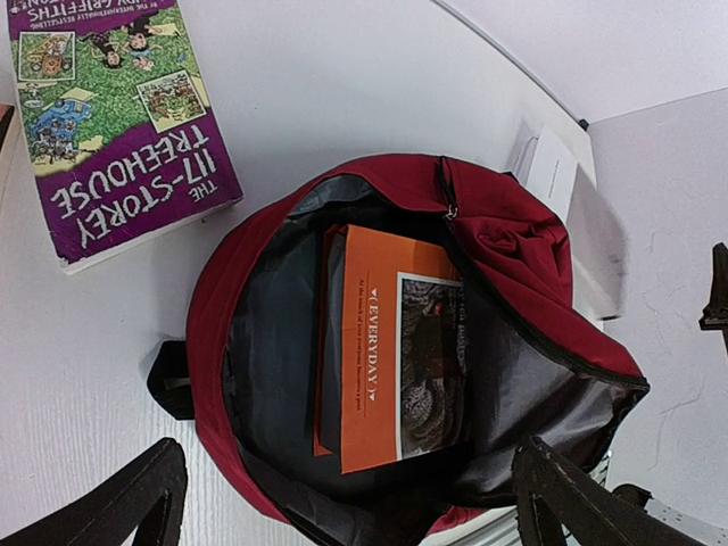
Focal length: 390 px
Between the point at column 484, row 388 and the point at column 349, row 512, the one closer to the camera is the point at column 349, row 512.
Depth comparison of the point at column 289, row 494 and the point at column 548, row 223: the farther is the point at column 548, row 223.
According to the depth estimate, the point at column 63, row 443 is 182 mm from the camera.
